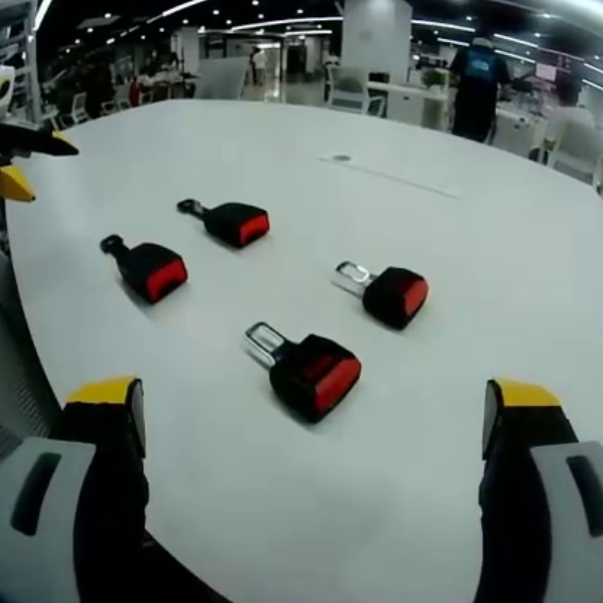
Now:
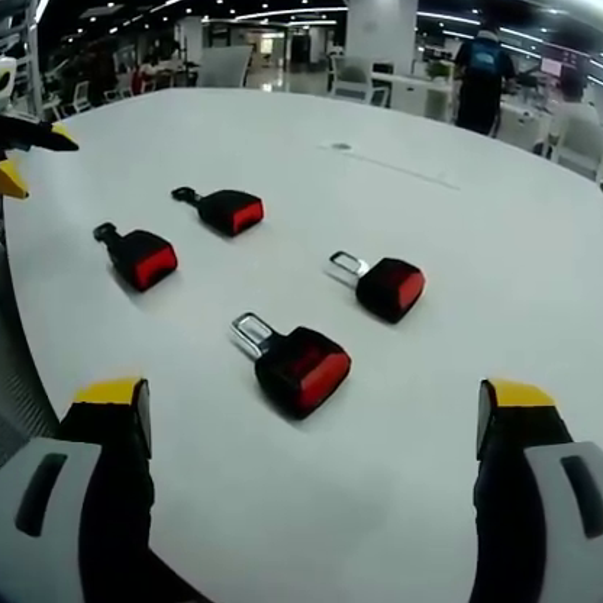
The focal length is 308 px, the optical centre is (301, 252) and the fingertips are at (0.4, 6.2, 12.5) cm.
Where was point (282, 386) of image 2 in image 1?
[298, 391]
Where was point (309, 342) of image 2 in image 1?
[321, 349]
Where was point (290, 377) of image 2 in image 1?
[305, 383]
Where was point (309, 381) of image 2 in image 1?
[323, 387]
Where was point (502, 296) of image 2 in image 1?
[503, 301]
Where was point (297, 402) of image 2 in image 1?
[312, 406]
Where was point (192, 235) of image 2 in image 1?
[199, 247]
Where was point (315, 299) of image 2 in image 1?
[323, 308]
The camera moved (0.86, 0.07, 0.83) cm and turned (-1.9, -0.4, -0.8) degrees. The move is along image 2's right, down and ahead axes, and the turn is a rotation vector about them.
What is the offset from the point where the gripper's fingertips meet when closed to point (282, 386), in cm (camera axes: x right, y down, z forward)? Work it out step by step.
In image 1: (298, 391)
Lens distortion: small
Corrected for the turn = (298, 391) rotated by (1.9, 0.4, 0.8) degrees = (298, 379)
Disparity in x = 298 - 282 = 16 px
Pixels from centre = 298 - 301 = -3 px
Depth = (focal length * move right - pixels from centre * move ahead) / disparity = (308 * 0.86 - (-3) * 0.83) / 16 = (264.88 - (-2.49)) / 16 = 267.37 / 16 = 16.7 cm
Right of the camera ~ -1.1 cm
Down from the camera ~ 7.8 cm
From the fingertips = (right, down, depth) - fingertips = (-1.1, 7.8, 16.7) - (0.4, 6.2, 12.5) = (-1.5, 1.6, 4.2) cm
If I closed now, would that point be between the fingertips? no
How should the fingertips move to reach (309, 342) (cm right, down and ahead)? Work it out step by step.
In image 1: (321, 349)
Lens distortion: small
Corrected for the turn = (321, 349) rotated by (1.9, 0.4, 0.8) degrees = (322, 338)
Disparity in x = 322 - 309 = 13 px
Pixels from centre = 322 - 301 = 21 px
Depth = (focal length * move right - pixels from centre * move ahead) / disparity = (308 * 0.86 - 21 * 0.83) / 13 = (264.88 - 17.43) / 13 = 247.45 / 13 = 19.0 cm
Right of the camera ~ 0.5 cm
Down from the camera ~ 5.8 cm
From the fingertips = (right, down, depth) - fingertips = (0.5, 5.8, 19.0) - (0.4, 6.2, 12.5) = (0.1, -0.4, 6.5) cm
If I closed now, would that point be between the fingertips? no
